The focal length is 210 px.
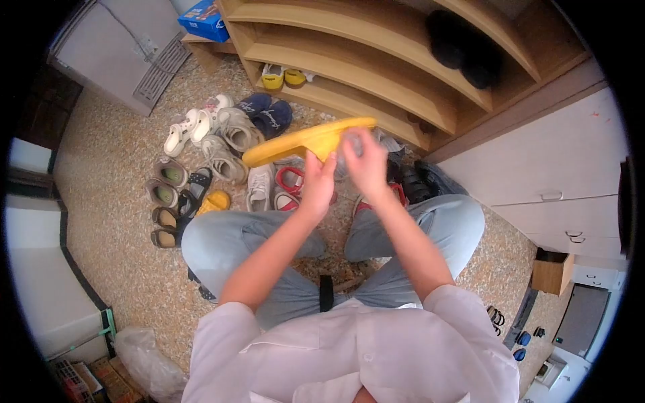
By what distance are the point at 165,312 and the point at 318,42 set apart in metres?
1.318

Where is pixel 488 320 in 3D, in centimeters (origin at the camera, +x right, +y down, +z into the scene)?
(27.0, 18.0, 20.9)

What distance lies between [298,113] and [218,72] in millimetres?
504

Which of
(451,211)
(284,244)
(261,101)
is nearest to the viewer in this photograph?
(284,244)

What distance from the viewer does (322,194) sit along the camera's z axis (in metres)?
0.325

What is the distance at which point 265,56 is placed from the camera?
53.1 cm

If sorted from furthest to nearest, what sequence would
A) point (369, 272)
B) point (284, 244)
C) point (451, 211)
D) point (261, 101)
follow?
point (261, 101) > point (369, 272) > point (451, 211) > point (284, 244)

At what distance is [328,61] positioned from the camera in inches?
20.96

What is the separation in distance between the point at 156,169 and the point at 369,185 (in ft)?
2.864

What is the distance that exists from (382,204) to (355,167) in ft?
0.242

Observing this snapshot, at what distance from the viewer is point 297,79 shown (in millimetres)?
652

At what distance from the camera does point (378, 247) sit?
557mm

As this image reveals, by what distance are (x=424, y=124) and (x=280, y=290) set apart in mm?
754

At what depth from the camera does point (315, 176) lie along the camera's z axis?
1.068 feet

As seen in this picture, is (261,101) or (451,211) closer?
(451,211)

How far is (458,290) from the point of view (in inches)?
10.46

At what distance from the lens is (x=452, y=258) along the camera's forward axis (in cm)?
35.9

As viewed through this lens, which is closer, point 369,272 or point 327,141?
point 327,141

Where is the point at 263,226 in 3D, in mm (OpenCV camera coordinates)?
(-122, 41, 438)

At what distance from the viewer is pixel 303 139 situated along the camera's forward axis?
32.1 centimetres

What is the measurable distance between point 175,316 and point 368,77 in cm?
125.7

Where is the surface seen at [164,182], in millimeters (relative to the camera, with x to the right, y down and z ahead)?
(-659, -111, 692)

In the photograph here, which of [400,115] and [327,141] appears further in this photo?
[400,115]
